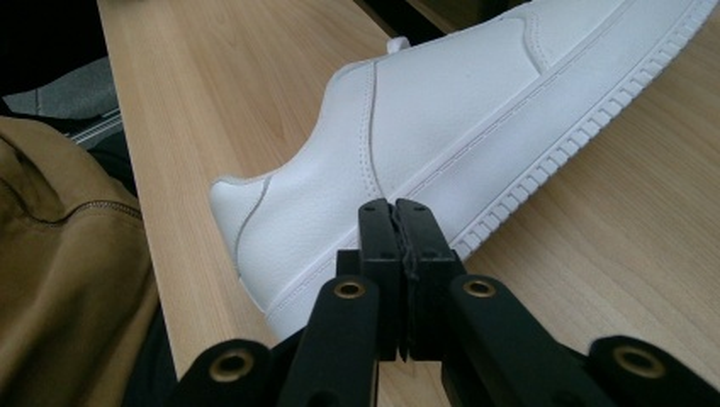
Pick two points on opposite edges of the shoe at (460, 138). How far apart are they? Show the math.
True size ≈ 19.6 cm
Endpoints: (224, 242), (688, 38)
Apparent size = sqrt((688 - 224)^2 + (242 - 38)^2) = 507 px
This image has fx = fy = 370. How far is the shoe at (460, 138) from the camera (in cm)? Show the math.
Depth = focal length * true size / apparent size = 370 * 19.6 / 507 = 14.3 cm
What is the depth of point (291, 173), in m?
0.15
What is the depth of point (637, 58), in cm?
13.5
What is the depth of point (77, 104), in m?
1.45
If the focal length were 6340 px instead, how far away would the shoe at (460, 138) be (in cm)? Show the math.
Depth = focal length * true size / apparent size = 6340 * 19.6 / 507 = 245.1 cm
